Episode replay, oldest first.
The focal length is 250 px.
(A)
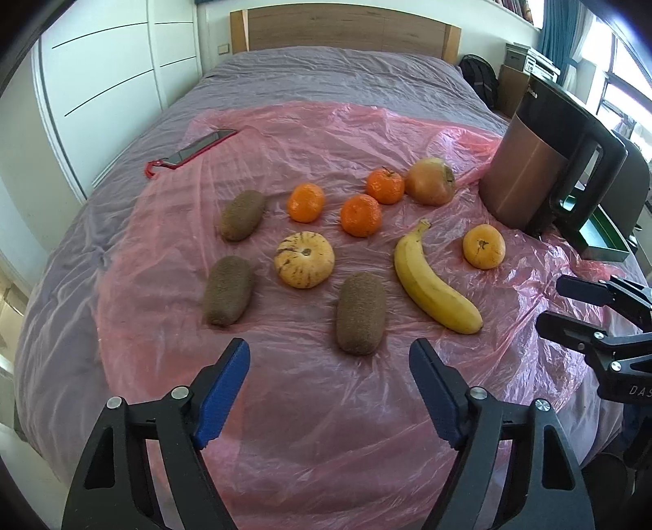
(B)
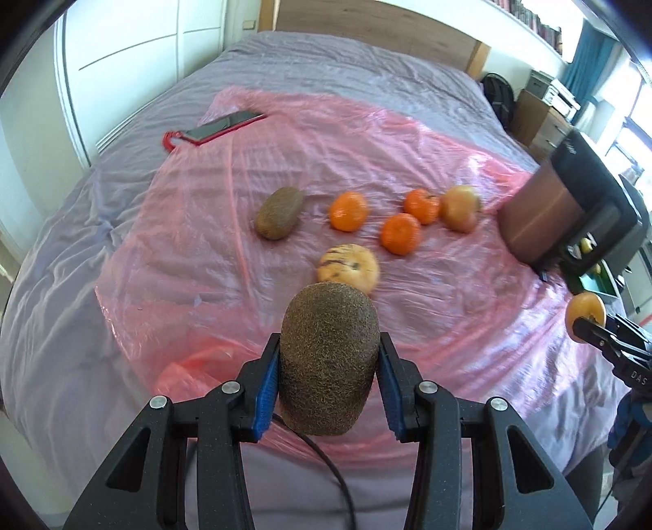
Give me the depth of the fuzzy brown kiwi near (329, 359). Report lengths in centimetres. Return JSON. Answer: {"value_cm": 9.2}
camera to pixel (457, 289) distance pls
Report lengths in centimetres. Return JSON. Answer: {"value_cm": 24.6}
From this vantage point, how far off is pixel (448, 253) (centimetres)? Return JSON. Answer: {"value_cm": 27.4}
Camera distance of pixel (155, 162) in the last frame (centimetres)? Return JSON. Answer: {"value_cm": 28.6}
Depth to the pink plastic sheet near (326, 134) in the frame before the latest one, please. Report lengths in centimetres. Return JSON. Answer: {"value_cm": 35.6}
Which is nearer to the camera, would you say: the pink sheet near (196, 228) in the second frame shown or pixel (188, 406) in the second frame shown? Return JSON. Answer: {"value": "pixel (188, 406) in the second frame shown"}
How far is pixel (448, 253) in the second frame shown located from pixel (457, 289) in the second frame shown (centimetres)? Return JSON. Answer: {"value_cm": 5.0}
